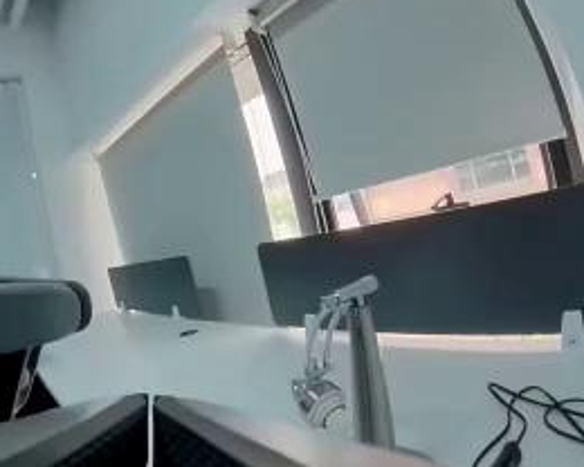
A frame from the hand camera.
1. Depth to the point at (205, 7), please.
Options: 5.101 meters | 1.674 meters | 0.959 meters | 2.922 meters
0.959 meters
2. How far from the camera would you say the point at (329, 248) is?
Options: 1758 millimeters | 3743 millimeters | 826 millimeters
826 millimeters
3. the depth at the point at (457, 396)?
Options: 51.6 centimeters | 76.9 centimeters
51.6 centimeters
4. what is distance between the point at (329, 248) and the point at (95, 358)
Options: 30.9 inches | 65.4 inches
30.9 inches
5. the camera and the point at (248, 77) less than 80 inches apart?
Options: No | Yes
Yes
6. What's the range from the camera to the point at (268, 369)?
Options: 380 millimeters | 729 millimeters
729 millimeters
